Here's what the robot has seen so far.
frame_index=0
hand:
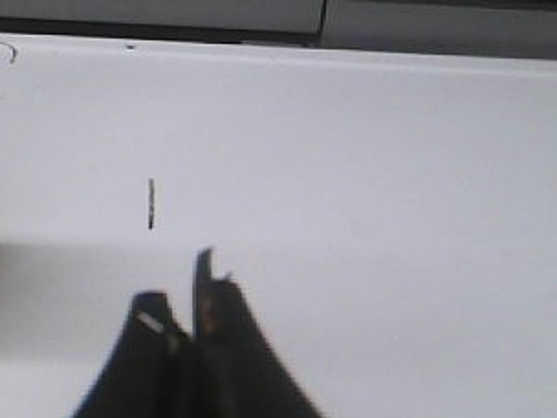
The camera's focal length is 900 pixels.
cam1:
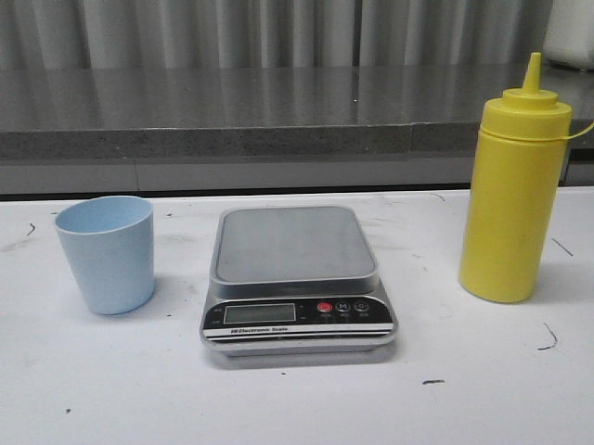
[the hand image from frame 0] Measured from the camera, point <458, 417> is 13in away.
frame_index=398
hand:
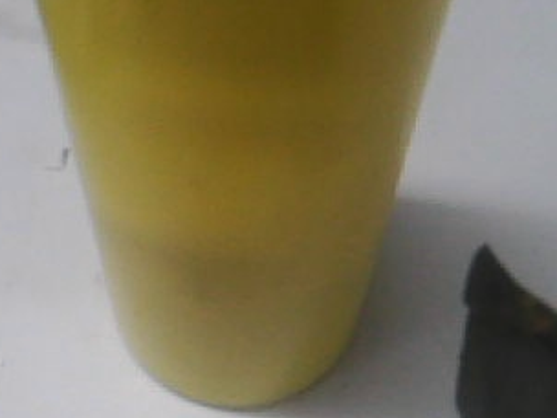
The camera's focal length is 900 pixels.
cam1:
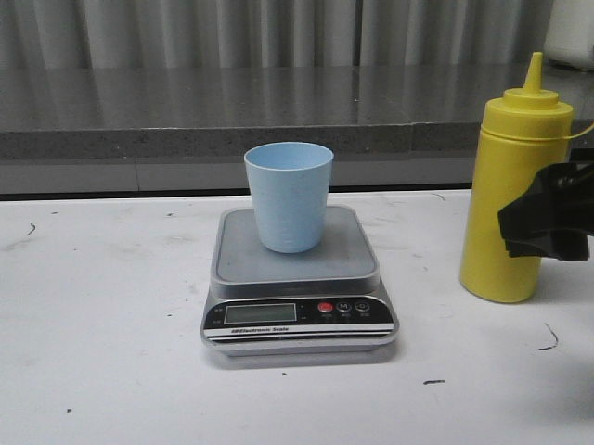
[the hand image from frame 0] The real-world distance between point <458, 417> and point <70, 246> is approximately 6in.
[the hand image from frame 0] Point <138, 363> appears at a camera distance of 4in.
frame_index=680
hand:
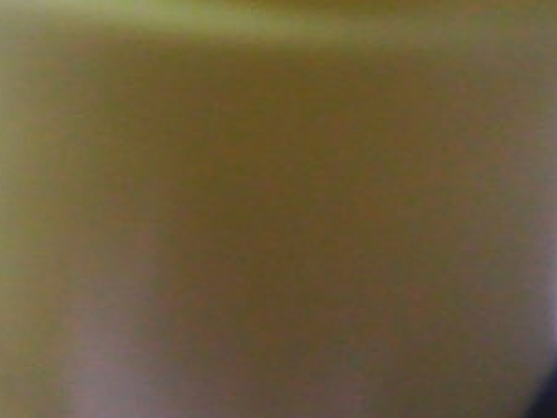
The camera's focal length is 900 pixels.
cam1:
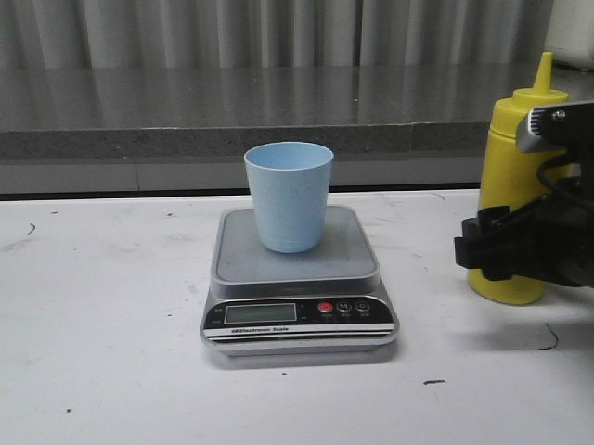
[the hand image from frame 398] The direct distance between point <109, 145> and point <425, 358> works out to 5in.
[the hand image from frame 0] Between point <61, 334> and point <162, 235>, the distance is 3in.
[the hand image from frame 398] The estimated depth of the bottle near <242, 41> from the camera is 4in.
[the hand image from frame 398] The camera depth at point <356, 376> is 9in.
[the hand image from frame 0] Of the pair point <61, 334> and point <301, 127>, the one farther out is point <301, 127>.
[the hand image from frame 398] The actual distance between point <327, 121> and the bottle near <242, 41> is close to 1in.
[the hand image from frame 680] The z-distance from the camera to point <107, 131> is 3in.
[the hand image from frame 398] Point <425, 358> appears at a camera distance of 9in.
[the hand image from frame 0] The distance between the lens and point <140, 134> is 18in.
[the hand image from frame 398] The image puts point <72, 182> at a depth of 10in.
